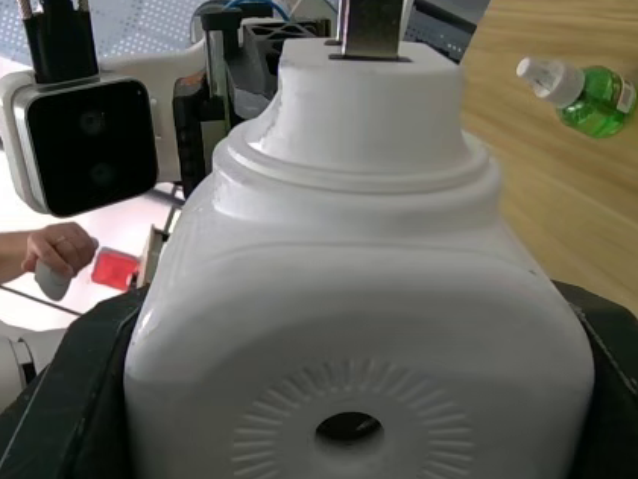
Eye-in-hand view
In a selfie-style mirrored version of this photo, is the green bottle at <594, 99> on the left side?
yes
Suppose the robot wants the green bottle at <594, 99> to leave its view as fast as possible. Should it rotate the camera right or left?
left
